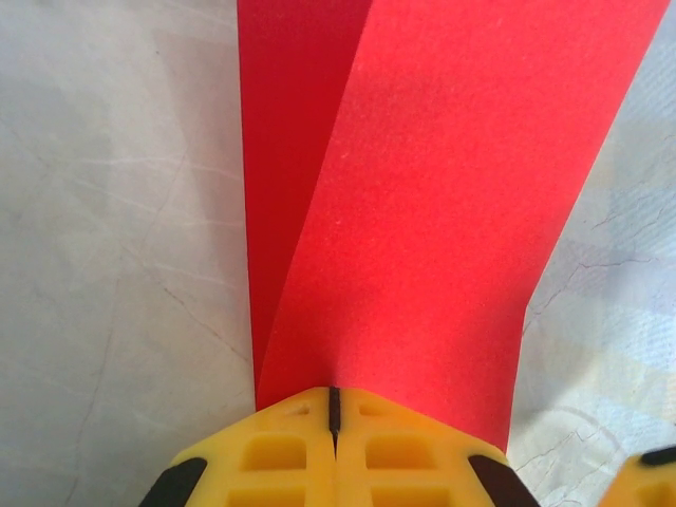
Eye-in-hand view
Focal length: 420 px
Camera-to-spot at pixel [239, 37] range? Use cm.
6.9 cm
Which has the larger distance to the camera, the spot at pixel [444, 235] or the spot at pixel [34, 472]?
The spot at pixel [444, 235]
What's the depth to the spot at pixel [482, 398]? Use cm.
13.6 cm
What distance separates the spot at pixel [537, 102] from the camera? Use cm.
12.3 cm
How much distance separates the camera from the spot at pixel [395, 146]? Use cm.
9.2 cm
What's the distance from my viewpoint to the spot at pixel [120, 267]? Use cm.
6.4 cm
